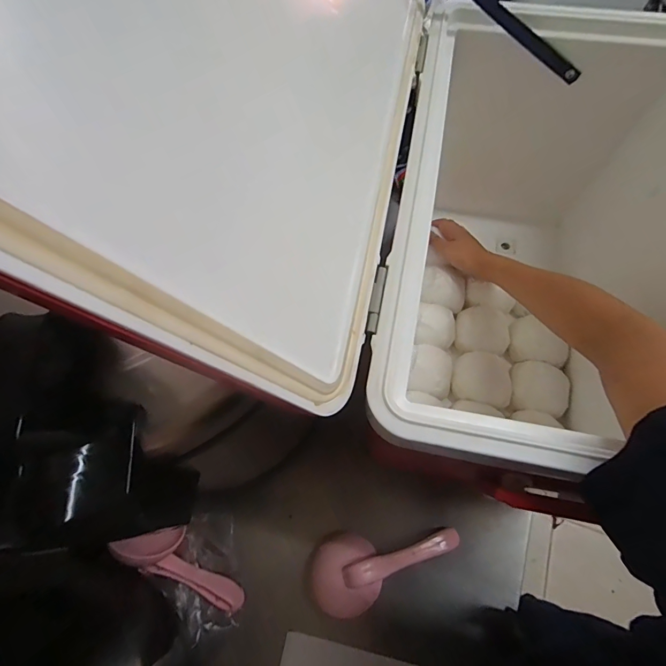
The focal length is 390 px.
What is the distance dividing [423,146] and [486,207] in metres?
0.343

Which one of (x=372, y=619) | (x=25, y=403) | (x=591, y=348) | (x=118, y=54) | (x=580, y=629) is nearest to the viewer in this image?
(x=25, y=403)

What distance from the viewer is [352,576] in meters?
0.480

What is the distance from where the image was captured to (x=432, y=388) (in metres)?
0.550

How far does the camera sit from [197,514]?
527 millimetres

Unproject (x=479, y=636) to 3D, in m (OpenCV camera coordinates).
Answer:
(0.187, 0.387, 0.501)

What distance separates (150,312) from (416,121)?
1.084 feet

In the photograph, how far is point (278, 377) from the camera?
221 mm

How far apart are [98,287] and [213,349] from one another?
0.057m

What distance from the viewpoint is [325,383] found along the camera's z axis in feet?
0.827

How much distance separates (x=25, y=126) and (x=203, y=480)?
441mm

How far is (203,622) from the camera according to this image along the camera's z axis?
0.510m

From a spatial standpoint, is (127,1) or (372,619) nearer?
(127,1)

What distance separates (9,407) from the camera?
21.9 centimetres

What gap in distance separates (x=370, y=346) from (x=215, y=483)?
1.216 feet

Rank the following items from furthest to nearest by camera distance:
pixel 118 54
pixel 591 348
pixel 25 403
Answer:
1. pixel 118 54
2. pixel 591 348
3. pixel 25 403

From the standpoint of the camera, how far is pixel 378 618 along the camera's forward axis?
529 millimetres

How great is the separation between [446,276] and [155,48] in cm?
45.2

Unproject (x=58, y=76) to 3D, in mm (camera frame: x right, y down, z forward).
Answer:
(-266, -249, 381)

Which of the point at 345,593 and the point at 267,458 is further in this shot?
the point at 267,458

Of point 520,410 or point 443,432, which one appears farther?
point 520,410

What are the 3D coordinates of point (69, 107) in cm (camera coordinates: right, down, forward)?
(-26.2, -22.5, 39.1)

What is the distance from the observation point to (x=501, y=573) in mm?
523
